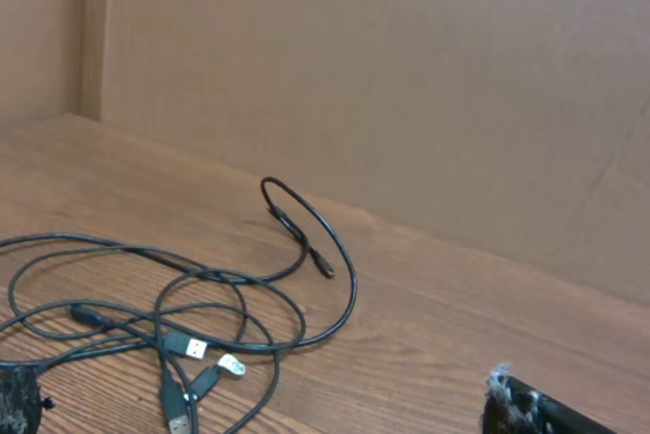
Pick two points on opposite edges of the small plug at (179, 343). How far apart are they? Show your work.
Actual span ≈ 3.2 cm
Edges: (163, 338), (205, 352)
Apparent span = √((205 − 163)² + (352 − 338)²) = 44 px
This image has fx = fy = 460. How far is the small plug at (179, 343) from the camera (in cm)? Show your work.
Depth = focal length × actual span ÷ apparent span = 460 × 3.2 ÷ 44 = 33.5 cm
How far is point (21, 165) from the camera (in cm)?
54.3
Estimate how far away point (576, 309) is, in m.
0.511
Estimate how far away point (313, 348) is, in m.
0.368
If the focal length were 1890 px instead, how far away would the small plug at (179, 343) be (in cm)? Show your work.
Depth = focal length × actual span ÷ apparent span = 1890 × 3.2 ÷ 44 = 137.5 cm
